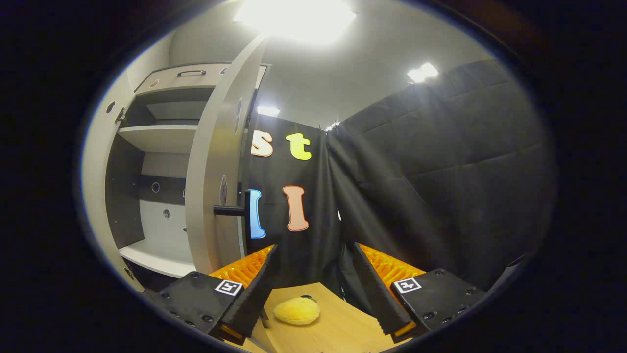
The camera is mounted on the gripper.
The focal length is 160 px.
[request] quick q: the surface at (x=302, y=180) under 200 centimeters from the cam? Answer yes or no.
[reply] Yes
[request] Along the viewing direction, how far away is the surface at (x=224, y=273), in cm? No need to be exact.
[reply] 8
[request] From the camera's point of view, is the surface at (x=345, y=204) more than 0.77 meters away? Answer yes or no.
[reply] Yes
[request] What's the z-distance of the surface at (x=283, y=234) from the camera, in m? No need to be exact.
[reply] 0.83
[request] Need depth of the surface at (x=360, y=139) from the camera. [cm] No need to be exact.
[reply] 102
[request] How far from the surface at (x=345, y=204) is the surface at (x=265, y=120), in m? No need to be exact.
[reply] 0.89
